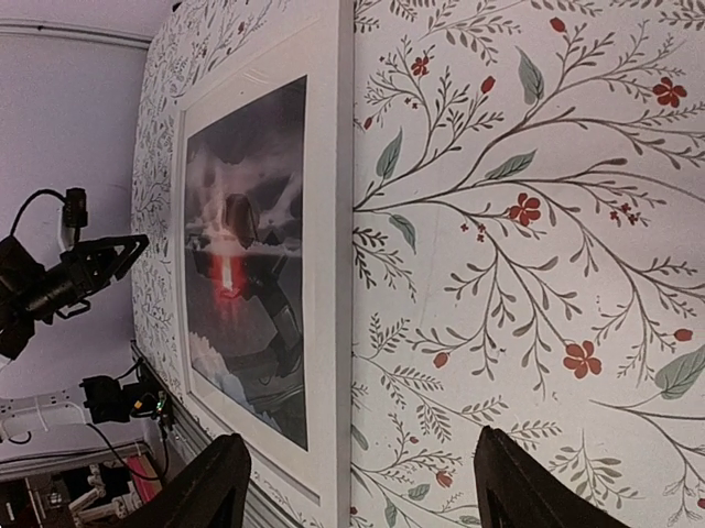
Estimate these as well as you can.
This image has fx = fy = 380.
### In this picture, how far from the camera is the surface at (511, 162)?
Approximately 168 mm.

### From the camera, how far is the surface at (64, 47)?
Approximately 573 mm.

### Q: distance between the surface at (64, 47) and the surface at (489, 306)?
Approximately 965 mm.

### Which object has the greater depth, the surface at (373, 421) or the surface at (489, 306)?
The surface at (373, 421).

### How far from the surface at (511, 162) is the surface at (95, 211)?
Approximately 858 mm.

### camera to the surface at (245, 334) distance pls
Approximately 352 mm.

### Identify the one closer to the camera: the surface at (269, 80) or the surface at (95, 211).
The surface at (269, 80).

